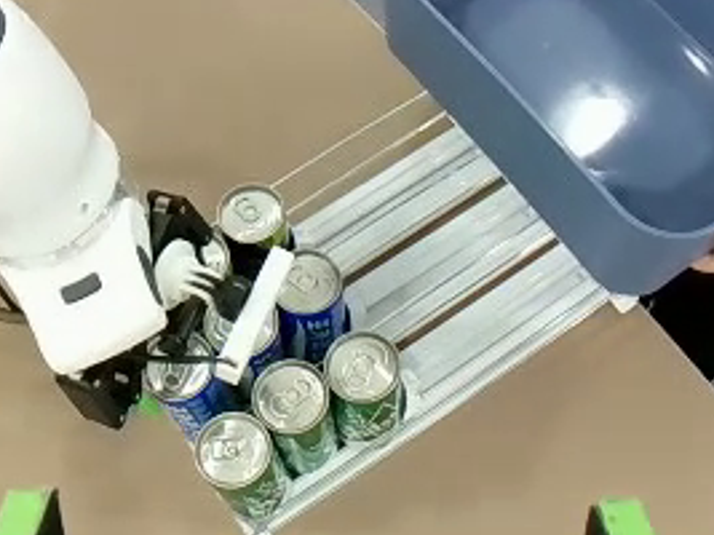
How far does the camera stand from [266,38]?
0.95 metres

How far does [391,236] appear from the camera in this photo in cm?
83.9

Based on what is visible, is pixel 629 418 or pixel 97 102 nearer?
pixel 629 418

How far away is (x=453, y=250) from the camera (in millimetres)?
831

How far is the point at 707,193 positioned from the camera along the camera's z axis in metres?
0.58

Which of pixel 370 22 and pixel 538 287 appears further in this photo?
pixel 370 22

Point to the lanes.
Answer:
(458, 239)

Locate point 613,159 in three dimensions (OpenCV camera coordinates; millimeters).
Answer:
(166, -69, 605)

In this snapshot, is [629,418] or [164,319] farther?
[629,418]

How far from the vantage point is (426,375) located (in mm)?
783

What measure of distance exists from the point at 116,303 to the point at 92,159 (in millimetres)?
73

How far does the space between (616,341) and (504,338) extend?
97mm

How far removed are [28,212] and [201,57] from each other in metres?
0.54

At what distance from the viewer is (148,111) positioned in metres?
0.92

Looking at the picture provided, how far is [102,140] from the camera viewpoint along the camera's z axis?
471 mm

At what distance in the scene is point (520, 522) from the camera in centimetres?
73.2

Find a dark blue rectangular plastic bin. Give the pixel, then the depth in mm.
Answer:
[611,65], 636 mm

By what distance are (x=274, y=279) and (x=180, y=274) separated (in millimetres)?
52

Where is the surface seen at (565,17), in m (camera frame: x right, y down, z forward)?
(0.149, -0.176, 0.656)
